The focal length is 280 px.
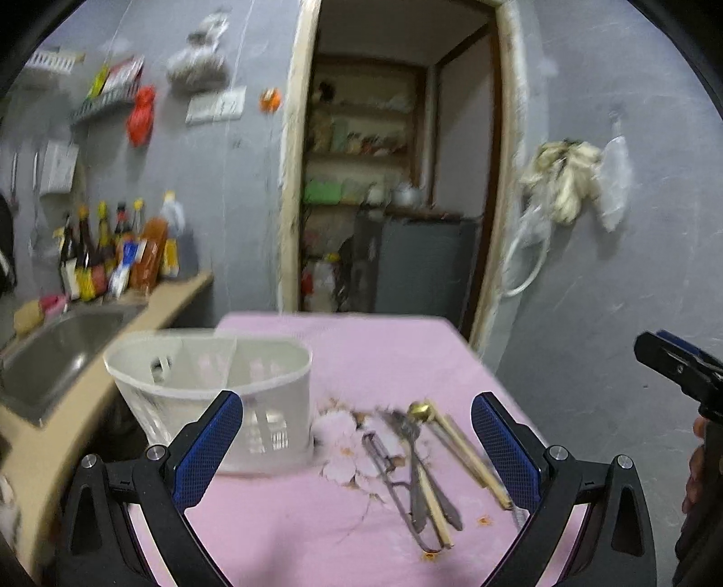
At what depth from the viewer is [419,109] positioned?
5.234 ft

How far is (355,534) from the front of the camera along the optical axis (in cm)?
18.4

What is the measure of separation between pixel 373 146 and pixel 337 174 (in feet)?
1.146

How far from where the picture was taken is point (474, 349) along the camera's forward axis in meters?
1.042

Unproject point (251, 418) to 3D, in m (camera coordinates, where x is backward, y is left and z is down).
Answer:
(-0.191, 0.080, 0.079)

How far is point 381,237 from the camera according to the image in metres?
1.146

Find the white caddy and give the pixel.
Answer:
(213, 393)

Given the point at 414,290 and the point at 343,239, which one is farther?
the point at 343,239

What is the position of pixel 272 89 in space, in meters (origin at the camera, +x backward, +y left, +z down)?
(-0.546, 0.230, -0.616)

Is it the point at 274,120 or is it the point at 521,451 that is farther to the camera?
the point at 274,120

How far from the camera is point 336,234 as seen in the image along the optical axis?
80.39 inches

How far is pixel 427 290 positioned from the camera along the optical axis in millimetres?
1300

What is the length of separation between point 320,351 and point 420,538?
313 mm

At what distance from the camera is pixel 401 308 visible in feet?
4.322

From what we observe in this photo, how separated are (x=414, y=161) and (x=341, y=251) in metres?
0.876

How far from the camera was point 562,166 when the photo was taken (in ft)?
1.845

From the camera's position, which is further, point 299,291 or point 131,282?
point 299,291

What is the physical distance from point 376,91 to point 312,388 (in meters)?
2.218
